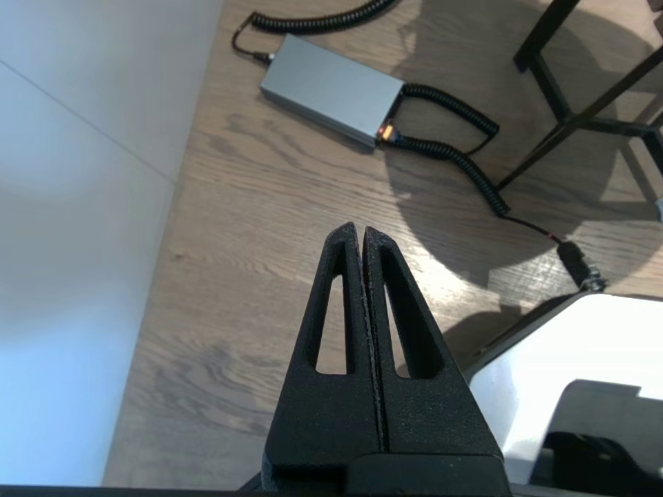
### how wide the grey power box is, in centimetres? A rough figure will do. Write numbers in words.
twelve centimetres

### Quick question, how long is the grey power box, in centimetres? A rough figure will do. Write numbers in words.
twenty-three centimetres

### i need the depth for the grey power box
Use centimetres. A rough figure will do. Write numbers in words.
seventy-seven centimetres

